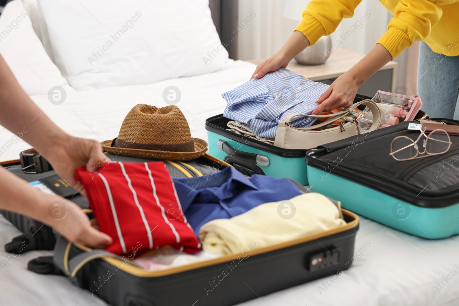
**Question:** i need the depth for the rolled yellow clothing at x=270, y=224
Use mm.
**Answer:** 1091 mm

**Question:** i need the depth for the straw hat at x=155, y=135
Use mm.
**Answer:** 1361 mm

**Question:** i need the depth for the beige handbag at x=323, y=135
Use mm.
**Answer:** 1456 mm

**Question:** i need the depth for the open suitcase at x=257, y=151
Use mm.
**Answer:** 1500 mm

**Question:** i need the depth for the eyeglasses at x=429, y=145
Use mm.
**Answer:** 1343 mm

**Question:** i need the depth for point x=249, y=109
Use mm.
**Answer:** 1588 mm

